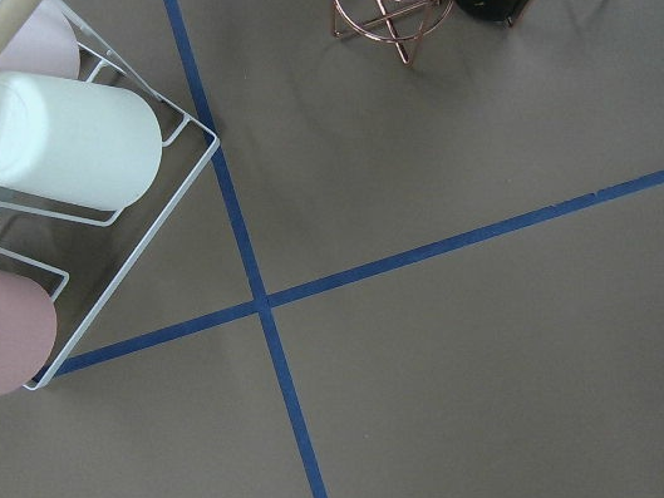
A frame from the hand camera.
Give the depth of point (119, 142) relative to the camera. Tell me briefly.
32.5 cm from the camera.
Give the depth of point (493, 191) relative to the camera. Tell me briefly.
44.4 cm from the camera.
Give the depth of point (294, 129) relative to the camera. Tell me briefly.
44.7 cm from the camera.
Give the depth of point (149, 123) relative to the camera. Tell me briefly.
34.7 cm from the camera.
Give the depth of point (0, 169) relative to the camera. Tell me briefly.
29.0 cm from the camera.
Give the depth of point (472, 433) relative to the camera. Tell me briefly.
43.3 cm from the camera.
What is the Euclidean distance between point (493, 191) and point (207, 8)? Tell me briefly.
Approximately 26.3 cm.
